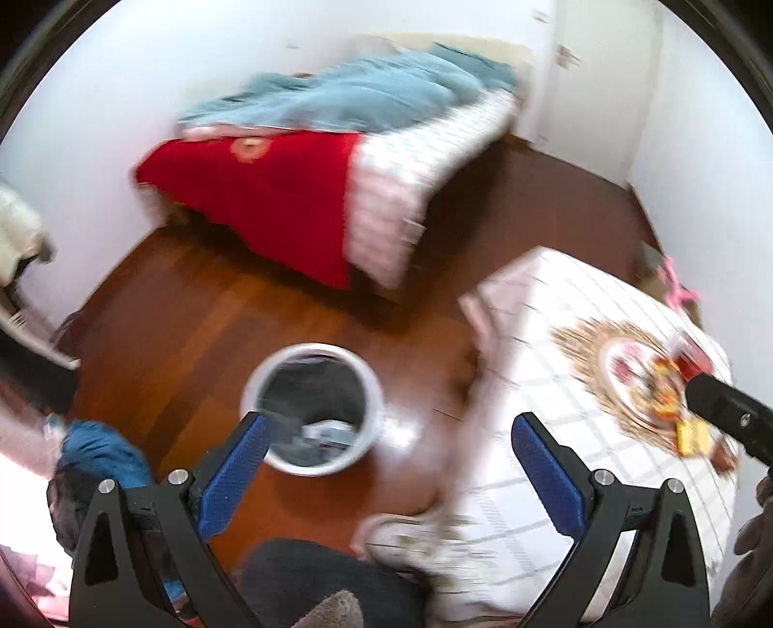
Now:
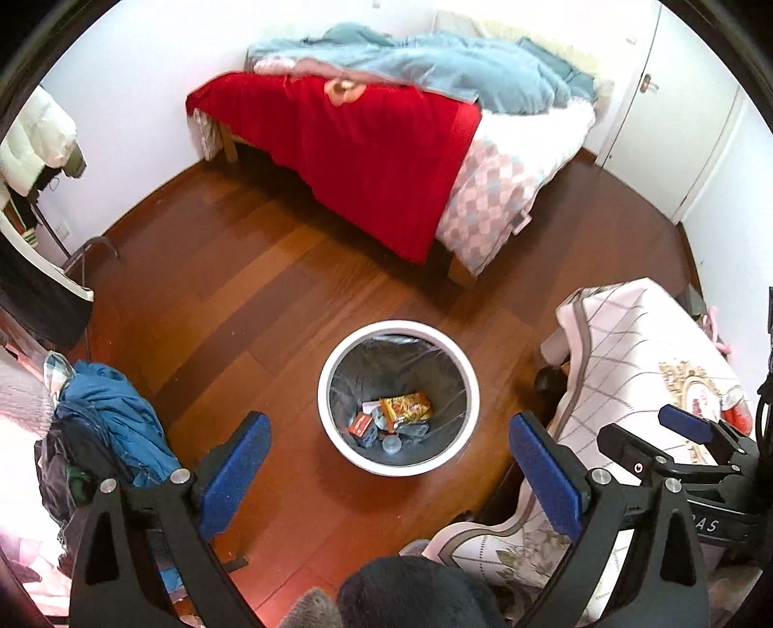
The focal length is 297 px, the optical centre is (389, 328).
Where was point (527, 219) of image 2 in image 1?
[421, 227]
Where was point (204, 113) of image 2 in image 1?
[150, 184]
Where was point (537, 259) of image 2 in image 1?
[470, 258]
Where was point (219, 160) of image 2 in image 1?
[172, 225]
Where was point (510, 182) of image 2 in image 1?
[393, 196]
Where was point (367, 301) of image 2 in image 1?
[310, 332]
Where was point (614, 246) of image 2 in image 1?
[555, 225]
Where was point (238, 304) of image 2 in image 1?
[200, 353]
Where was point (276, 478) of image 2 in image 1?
[247, 498]
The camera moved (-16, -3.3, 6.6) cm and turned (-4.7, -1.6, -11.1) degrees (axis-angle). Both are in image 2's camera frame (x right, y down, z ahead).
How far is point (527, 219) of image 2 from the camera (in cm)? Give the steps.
Same point in image 1: (421, 227)
Lens distortion: too large to triangulate
Estimated depth ≈ 53.5 cm
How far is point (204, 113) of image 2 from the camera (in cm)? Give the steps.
Same point in image 1: (150, 184)
Lens distortion: too large to triangulate
Estimated depth ≈ 91.3 cm
